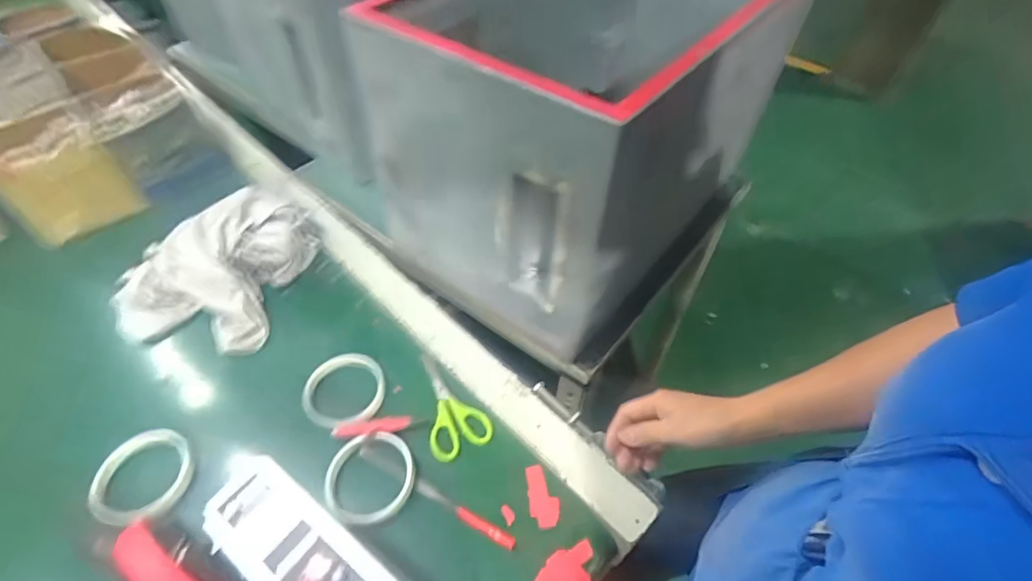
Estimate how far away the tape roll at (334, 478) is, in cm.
47.2
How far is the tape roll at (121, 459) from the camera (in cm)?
46.8
